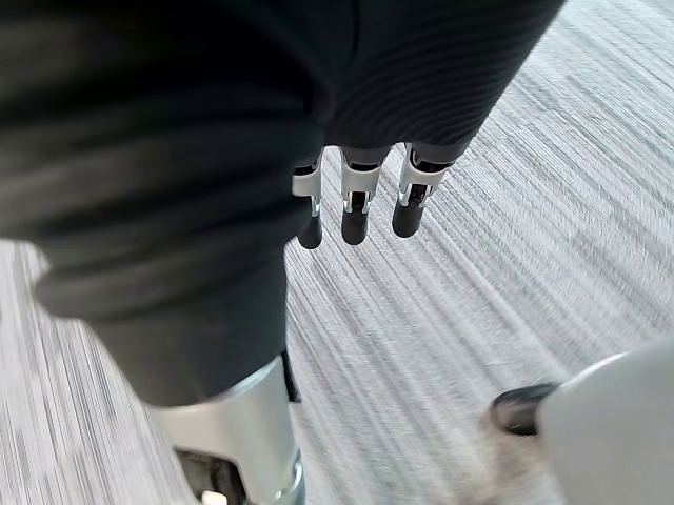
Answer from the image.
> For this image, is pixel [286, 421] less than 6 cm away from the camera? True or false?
false
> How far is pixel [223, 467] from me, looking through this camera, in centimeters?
7.0
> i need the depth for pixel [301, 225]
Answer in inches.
2.7
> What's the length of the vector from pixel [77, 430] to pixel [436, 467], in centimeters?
71.3
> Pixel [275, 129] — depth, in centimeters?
5.2
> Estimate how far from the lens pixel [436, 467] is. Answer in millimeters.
502
